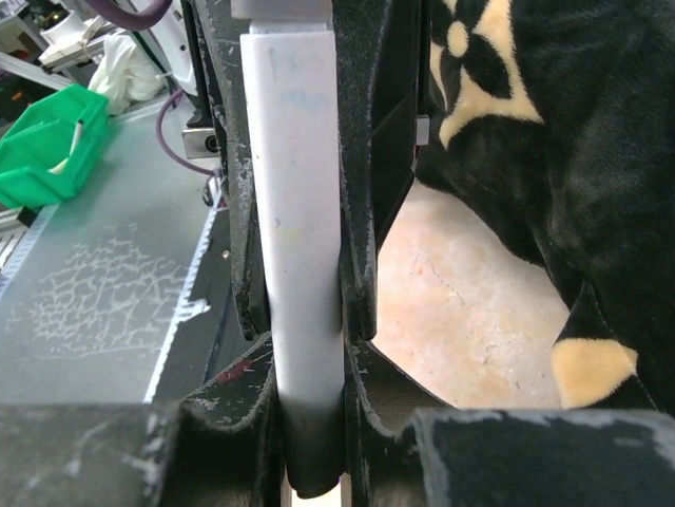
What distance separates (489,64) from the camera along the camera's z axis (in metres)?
0.281

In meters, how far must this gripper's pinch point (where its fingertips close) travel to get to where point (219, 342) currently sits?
0.310

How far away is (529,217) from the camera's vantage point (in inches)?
12.07

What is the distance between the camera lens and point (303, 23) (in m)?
0.066

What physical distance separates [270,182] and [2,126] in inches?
158.29

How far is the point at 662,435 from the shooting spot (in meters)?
0.034

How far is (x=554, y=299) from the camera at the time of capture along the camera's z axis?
0.339 meters

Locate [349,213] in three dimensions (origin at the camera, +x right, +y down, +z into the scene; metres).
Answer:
(0.002, -0.007, 0.079)

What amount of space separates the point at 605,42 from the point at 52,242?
73.1cm

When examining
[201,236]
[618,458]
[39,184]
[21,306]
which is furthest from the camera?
[39,184]

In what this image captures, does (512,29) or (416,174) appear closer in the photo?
(512,29)

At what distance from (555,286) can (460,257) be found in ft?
0.298

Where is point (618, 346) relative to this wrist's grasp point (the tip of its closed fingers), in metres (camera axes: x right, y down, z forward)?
(0.163, 0.031, 0.105)

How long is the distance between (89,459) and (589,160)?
0.865 ft

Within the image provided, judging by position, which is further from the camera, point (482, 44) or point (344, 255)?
point (482, 44)

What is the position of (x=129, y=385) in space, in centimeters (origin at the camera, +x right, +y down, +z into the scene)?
(-20.5, 12.9, 44.3)

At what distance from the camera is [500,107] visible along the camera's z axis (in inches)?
11.12

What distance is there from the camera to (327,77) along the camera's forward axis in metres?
0.066

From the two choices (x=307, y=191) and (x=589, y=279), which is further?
(x=589, y=279)

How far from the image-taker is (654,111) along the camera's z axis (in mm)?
212

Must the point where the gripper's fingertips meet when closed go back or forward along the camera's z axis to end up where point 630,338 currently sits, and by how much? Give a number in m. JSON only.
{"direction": "forward", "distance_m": 0.090}

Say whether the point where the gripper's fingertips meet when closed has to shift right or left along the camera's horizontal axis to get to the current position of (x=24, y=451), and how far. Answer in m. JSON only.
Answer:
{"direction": "left", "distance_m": 0.016}

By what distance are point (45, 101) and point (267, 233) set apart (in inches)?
39.10

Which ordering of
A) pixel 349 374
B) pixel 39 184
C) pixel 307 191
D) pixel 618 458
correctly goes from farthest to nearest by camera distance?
pixel 39 184 > pixel 349 374 > pixel 307 191 > pixel 618 458

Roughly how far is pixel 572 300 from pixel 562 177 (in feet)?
0.292

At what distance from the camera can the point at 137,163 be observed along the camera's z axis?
73.0 cm

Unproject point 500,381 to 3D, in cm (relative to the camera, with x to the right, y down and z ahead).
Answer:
(11.4, 9.0, 31.8)
